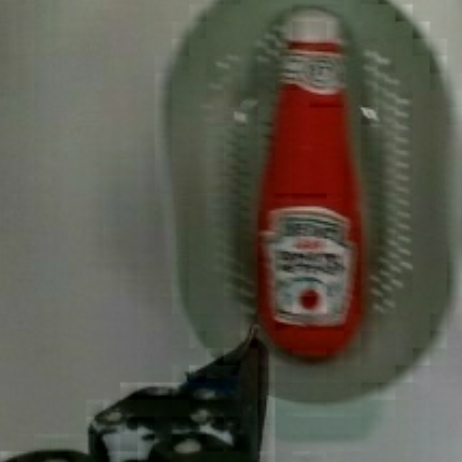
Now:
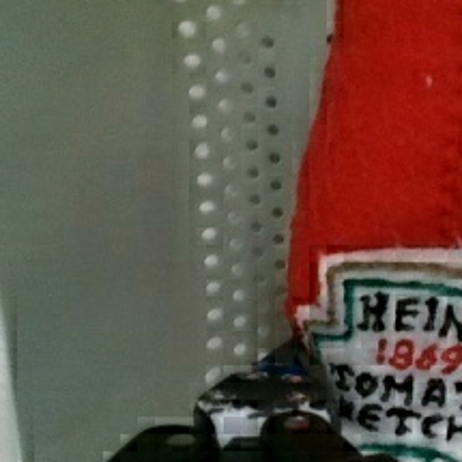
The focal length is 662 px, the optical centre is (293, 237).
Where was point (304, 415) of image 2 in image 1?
on the gripper
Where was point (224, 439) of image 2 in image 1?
on the gripper
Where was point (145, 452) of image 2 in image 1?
on the gripper
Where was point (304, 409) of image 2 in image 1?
on the gripper
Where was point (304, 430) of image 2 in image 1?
on the gripper
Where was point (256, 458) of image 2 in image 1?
on the gripper
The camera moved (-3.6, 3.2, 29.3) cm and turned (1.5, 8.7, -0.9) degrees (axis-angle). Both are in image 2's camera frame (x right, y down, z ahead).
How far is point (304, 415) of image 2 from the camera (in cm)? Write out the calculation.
Match in image 1: it moves with the camera, so can't triangulate
Depth by eye ~ 11.2 cm
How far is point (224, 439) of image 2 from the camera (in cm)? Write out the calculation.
Match in image 1: it moves with the camera, so can't triangulate
Depth by eye ~ 11.3 cm
